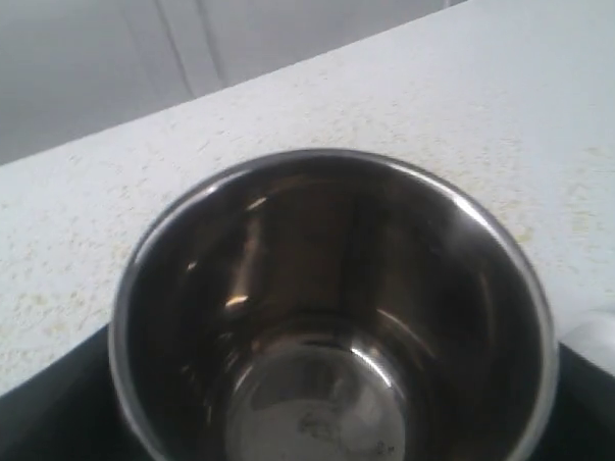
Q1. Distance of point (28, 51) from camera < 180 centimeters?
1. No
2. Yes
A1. 2

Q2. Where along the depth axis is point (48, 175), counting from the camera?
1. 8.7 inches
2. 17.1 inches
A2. 2

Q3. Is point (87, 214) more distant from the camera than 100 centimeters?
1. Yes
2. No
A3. 2

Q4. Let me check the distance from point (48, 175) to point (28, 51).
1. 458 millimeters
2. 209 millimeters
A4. 1

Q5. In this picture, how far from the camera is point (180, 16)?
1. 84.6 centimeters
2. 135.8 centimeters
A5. 1

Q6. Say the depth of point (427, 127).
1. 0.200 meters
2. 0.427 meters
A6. 2

